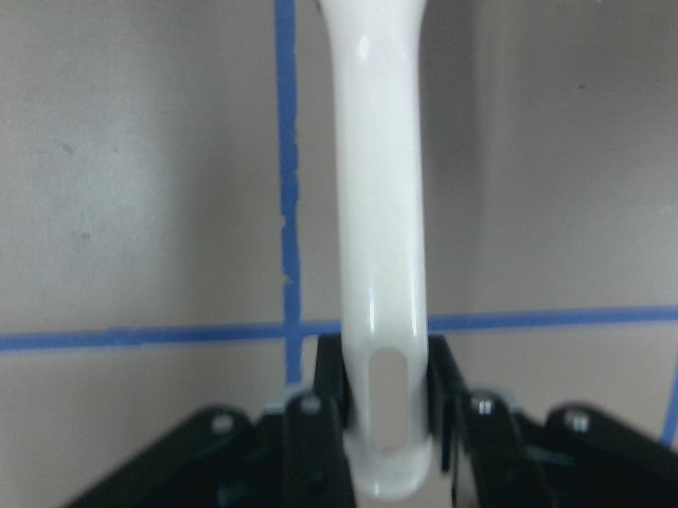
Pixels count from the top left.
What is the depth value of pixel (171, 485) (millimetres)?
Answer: From the lens, pixel (171, 485) is about 90 millimetres away.
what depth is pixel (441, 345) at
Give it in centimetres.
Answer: Seen from the camera, pixel (441, 345) lies at a depth of 15.0 centimetres.
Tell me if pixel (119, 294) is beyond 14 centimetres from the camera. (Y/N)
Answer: Y
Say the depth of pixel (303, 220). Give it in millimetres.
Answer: The depth of pixel (303, 220) is 257 millimetres.
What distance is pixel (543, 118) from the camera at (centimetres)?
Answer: The camera is separated from pixel (543, 118) by 25.3 centimetres.
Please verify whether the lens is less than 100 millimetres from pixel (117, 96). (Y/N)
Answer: N
